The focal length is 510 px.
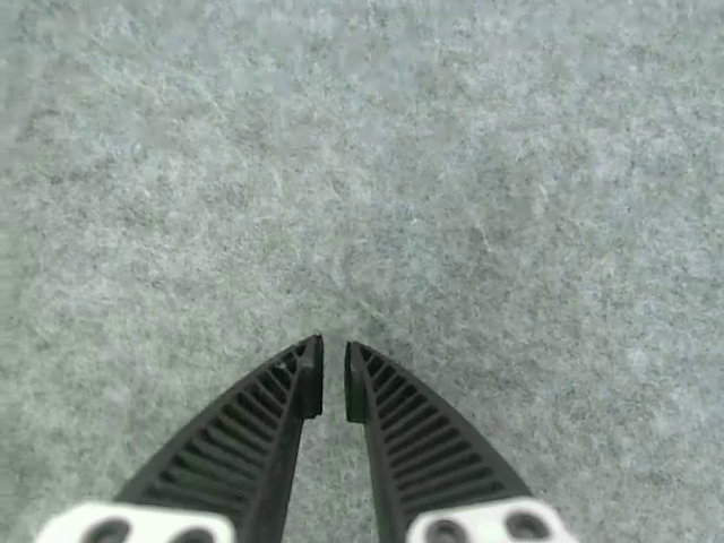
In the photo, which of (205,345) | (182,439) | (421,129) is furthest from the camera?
(421,129)

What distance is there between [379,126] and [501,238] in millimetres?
68

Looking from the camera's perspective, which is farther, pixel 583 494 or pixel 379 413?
pixel 583 494

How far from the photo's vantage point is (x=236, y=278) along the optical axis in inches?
7.23

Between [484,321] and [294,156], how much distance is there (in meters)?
0.098

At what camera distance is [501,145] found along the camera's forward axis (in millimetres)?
217

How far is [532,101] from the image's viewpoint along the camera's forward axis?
8.86 inches

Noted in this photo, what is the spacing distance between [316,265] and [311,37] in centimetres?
10.0

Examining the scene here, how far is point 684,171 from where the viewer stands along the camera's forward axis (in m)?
0.228

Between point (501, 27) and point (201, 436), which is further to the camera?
point (501, 27)

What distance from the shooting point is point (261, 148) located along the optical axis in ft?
0.652

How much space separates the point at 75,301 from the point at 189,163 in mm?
63

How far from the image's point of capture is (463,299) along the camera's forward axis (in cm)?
19.5

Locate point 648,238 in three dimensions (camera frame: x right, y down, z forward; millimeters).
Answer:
(116, -14, 215)

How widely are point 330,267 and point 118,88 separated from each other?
4.20 inches

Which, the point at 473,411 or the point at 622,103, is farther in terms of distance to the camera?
the point at 622,103

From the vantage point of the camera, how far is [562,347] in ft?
0.641

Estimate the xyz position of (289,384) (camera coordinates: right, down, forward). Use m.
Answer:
(-0.020, 0.026, 0.121)

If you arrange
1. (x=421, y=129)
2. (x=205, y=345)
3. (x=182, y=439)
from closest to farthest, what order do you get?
(x=182, y=439) → (x=205, y=345) → (x=421, y=129)

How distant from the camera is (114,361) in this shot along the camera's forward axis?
0.169 metres

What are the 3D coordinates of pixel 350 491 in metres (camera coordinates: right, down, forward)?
(-0.008, 0.073, 0.170)

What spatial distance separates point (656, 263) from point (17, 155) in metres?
0.249

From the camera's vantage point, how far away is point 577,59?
0.775ft
